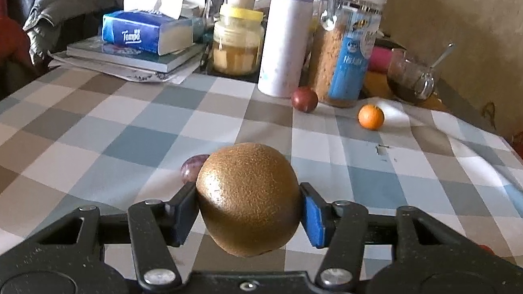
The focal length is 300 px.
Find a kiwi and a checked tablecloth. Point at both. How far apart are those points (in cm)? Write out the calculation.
Kiwi: at (250, 202), depth ≈ 12.1 cm
Checked tablecloth: at (86, 130), depth ≈ 30.9 cm
Offset across the image ≈ 18.8 cm
Depth offset = 30.9 - 12.1 = 18.8 cm
Total distance = √(offset across the image² + depth offset²) = √(18.8² + 18.8²) = 26.6 cm
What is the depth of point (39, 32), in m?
0.578
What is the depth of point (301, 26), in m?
0.412
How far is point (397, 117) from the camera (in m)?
0.432
